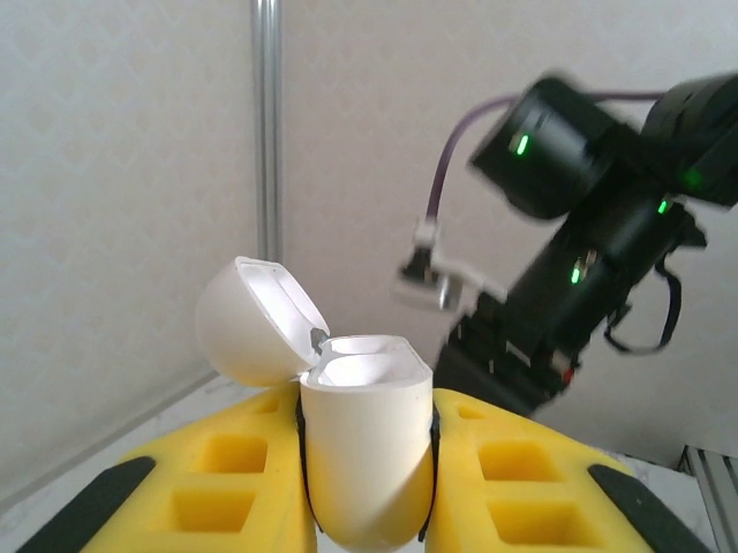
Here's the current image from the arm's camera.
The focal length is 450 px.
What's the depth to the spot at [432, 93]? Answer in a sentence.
The spot at [432, 93] lies at roughly 677 mm from the camera.
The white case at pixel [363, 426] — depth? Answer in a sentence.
The scene depth at the white case at pixel [363, 426] is 66 mm.
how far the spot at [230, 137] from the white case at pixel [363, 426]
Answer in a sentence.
The spot at [230, 137] and the white case at pixel [363, 426] sit about 748 mm from each other.
